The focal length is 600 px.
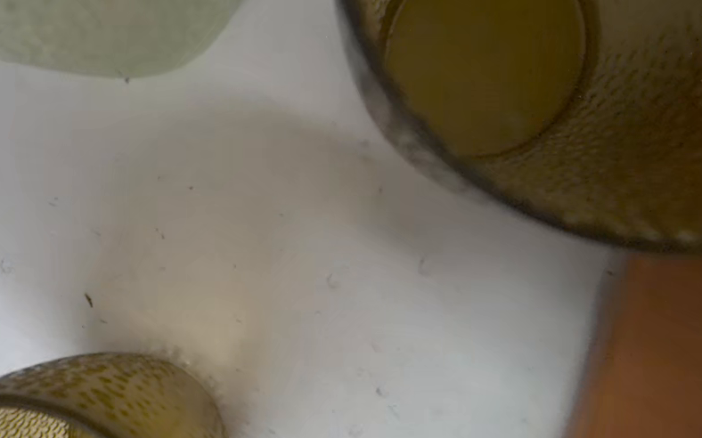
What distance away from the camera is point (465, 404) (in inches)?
6.66

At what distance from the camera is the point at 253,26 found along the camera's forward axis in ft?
0.539

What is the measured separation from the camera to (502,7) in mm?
166

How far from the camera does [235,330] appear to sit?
16.6cm

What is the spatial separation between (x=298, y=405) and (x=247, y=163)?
0.214ft

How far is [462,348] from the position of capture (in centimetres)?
16.9

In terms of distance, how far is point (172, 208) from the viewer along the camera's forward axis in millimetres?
164

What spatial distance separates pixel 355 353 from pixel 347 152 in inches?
2.01

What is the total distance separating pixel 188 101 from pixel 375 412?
9.5cm

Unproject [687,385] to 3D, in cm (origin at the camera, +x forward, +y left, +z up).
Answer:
(16.8, -8.1, -4.0)

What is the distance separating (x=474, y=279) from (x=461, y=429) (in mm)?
38

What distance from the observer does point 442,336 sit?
16.8 cm

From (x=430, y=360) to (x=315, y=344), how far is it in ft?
0.101

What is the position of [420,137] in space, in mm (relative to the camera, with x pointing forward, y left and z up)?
(71, -7, 8)

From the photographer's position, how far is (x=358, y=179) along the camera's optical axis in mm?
166

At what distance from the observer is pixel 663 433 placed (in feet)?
0.552

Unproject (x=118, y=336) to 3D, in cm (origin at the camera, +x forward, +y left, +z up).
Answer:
(16.4, 6.8, -3.2)
